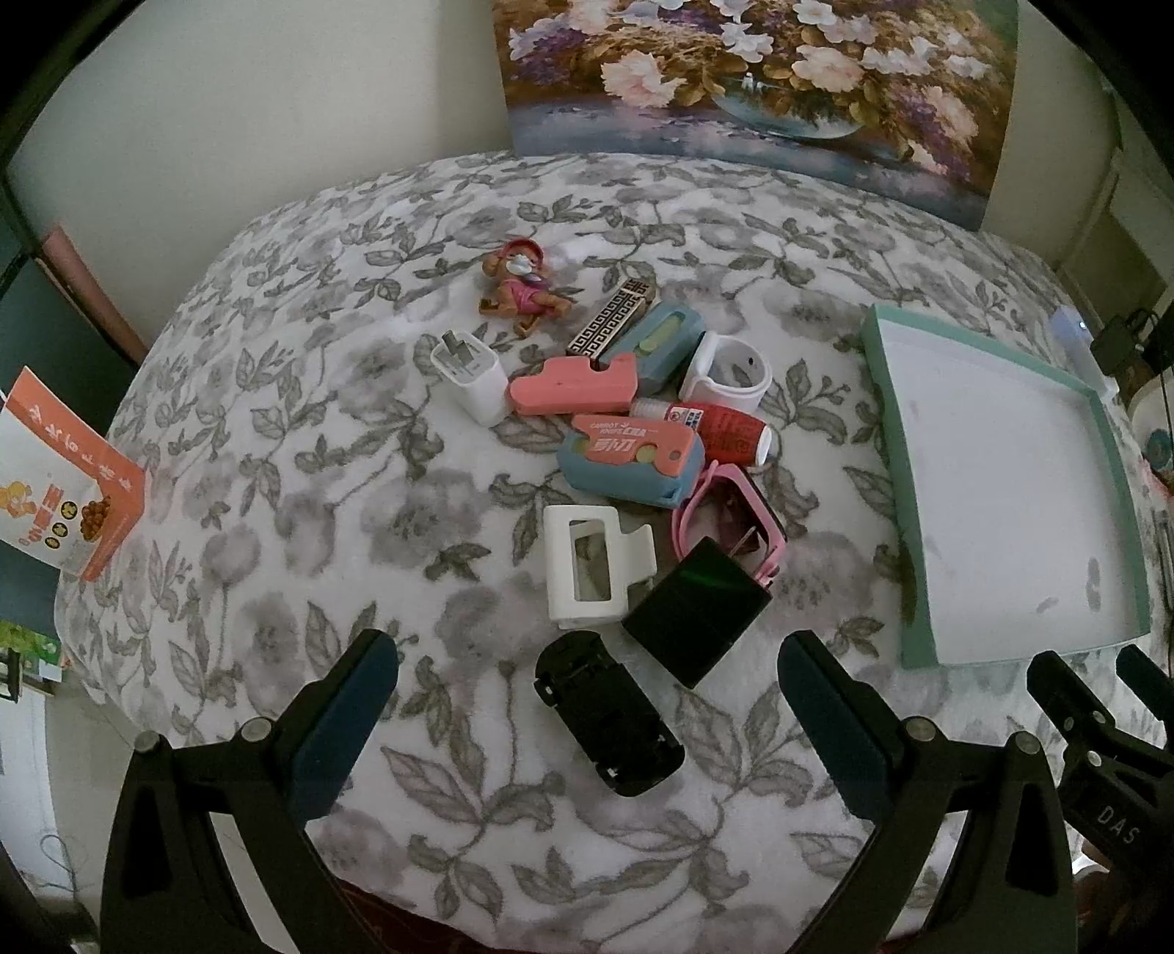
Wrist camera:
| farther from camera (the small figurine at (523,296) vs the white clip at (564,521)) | The small figurine |
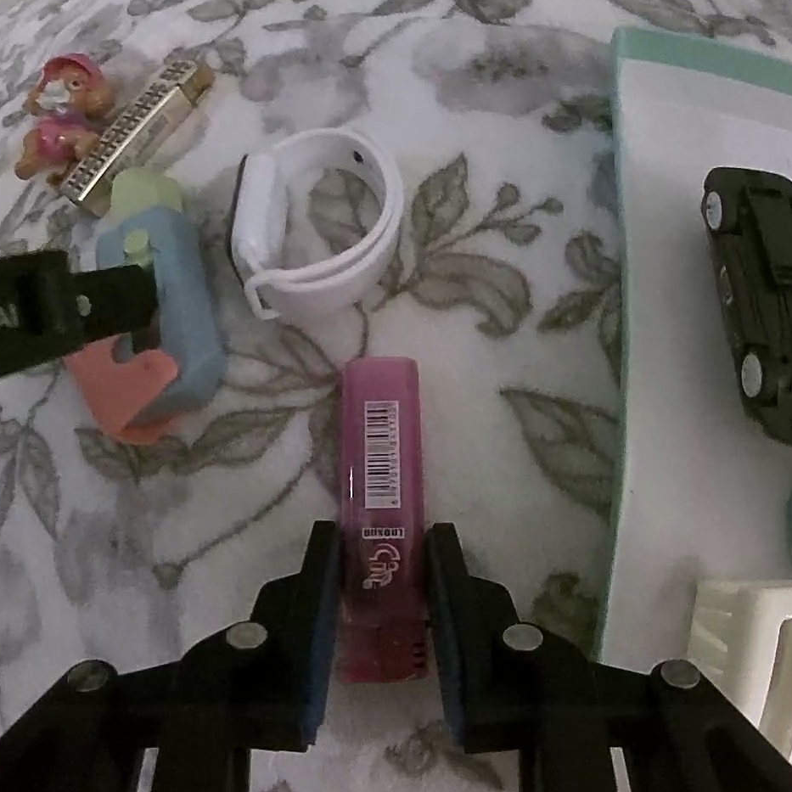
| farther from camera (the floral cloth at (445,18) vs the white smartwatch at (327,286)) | The floral cloth |
